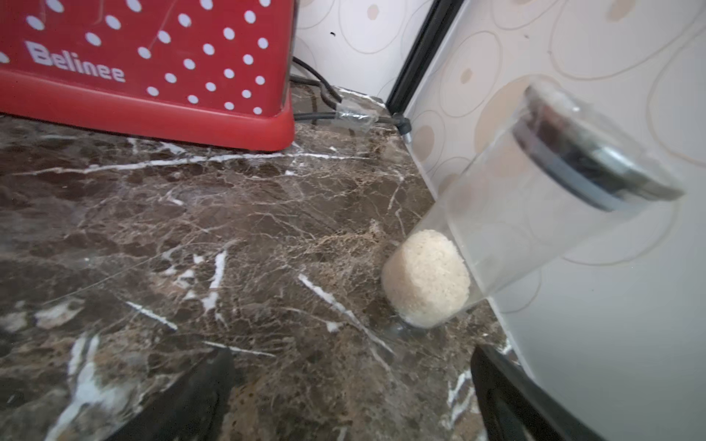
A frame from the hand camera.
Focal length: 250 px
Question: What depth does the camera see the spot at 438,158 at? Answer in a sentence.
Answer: That's 398 mm.

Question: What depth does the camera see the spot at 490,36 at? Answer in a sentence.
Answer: That's 321 mm.

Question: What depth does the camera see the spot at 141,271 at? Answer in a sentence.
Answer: That's 149 mm.

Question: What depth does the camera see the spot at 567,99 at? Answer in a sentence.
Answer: That's 102 mm.

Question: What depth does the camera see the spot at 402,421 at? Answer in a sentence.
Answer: That's 154 mm.

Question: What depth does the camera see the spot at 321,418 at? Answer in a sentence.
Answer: That's 140 mm.

